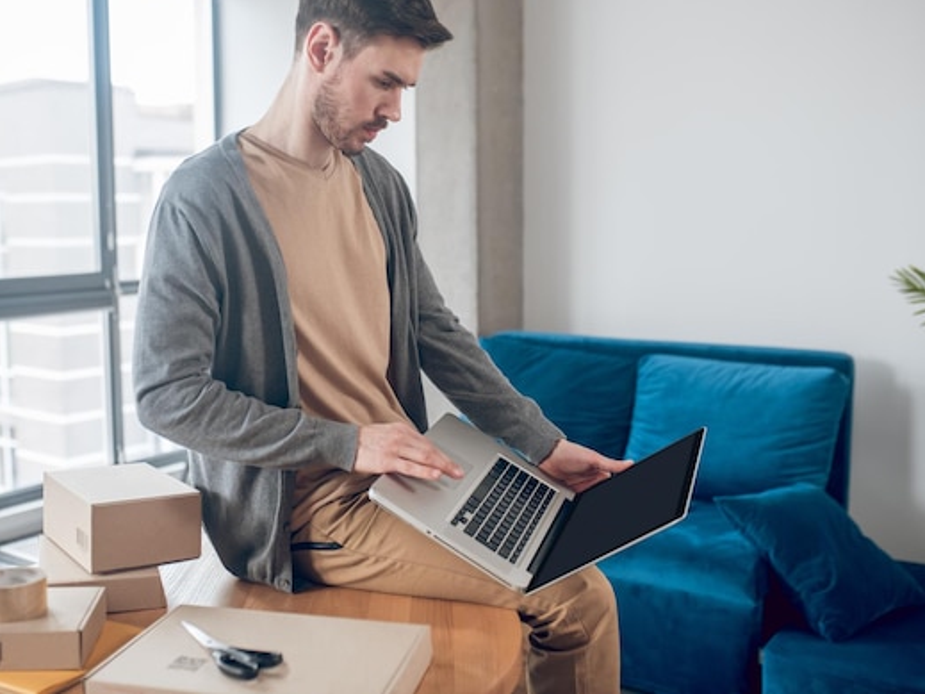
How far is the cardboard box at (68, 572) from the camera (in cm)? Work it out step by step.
Edges: (37, 564), (166, 600)
True size ≈ 18.9 cm
Apparent size = sqrt((166 - 37)^2 + (600 - 564)^2) = 134 px
Focal length ≈ 1070 px
Depth = focal length * true size / apparent size = 1070 * 18.9 / 134 = 150.9 cm
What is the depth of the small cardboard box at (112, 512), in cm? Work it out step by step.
Edges: (42, 517), (201, 517)
True size ≈ 22.9 cm
Apparent size = 201 - 42 = 159 px
Depth = focal length * true size / apparent size = 1070 * 22.9 / 159 = 154.1 cm
